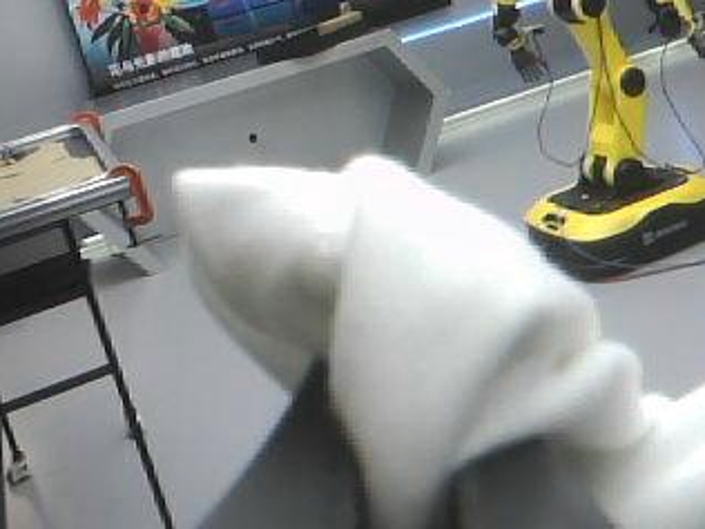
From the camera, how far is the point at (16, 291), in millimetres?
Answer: About 2653 mm
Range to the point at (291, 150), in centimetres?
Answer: About 516.9 cm
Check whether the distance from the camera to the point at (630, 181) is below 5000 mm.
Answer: Yes
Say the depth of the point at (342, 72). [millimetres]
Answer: About 5162 mm
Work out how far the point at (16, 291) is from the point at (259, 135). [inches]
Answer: About 101.0 in
